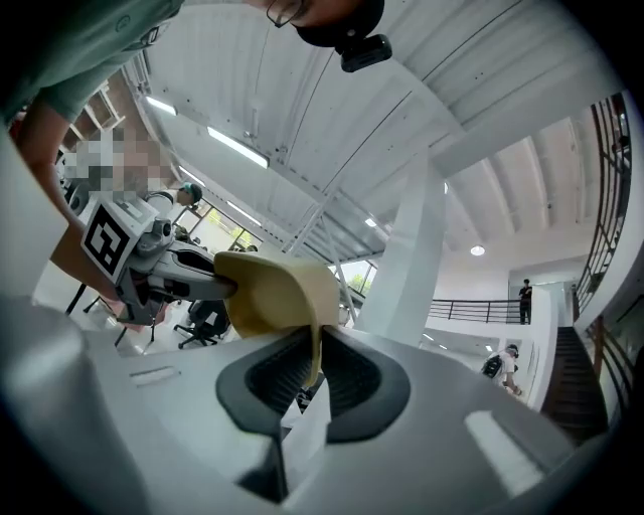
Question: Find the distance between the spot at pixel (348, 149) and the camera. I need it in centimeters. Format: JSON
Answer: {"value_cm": 144.5}

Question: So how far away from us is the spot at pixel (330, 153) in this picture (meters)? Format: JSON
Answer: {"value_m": 1.585}

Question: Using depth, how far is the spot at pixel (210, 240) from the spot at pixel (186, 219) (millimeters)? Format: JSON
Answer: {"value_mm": 1395}

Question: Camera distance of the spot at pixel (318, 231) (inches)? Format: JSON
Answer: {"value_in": 49.7}

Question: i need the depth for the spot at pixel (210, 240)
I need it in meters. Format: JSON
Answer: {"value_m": 4.362}

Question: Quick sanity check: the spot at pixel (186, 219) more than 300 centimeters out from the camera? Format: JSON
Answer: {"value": true}

